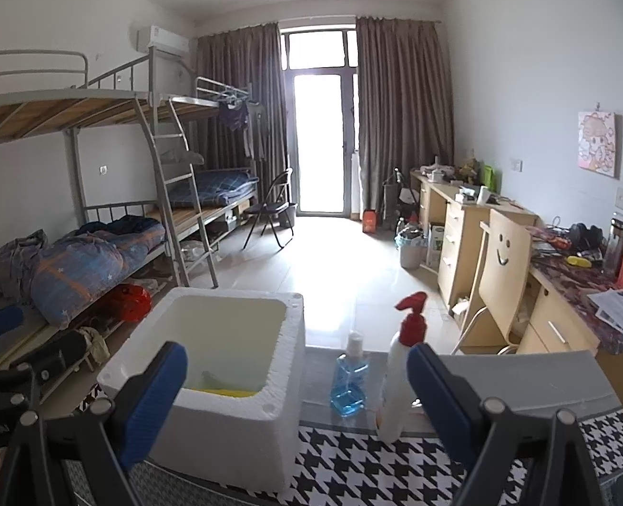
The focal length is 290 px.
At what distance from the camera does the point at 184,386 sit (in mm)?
308

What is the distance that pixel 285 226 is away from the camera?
3.388 m

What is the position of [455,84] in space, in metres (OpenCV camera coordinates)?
(1.738, -2.018, 2.760)

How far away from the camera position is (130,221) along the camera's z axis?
1691 millimetres

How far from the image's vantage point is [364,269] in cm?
248.8

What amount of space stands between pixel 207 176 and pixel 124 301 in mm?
2290

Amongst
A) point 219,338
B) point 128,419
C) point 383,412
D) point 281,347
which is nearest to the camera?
point 128,419

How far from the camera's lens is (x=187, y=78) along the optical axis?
10.652 ft

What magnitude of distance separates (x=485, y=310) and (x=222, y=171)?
3.402m

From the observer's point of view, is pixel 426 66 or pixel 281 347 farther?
pixel 426 66

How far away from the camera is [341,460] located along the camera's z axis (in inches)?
10.99

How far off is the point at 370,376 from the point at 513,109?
2256 mm

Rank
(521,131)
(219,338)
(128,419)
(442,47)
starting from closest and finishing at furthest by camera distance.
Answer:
(128,419) < (219,338) < (521,131) < (442,47)

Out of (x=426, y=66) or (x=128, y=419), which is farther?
(x=426, y=66)

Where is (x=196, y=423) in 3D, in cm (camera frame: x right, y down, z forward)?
(-8.8, 13.3, 18.6)

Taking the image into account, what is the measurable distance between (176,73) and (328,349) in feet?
13.076

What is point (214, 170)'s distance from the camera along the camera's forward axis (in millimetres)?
3660

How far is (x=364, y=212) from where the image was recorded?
10.878 feet

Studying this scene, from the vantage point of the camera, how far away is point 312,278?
2.351 meters

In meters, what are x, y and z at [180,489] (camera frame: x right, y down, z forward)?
(-0.146, 0.268, 0.225)

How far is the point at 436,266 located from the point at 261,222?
2139 millimetres

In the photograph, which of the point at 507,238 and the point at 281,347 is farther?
the point at 507,238

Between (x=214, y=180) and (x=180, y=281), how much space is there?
66.74 inches
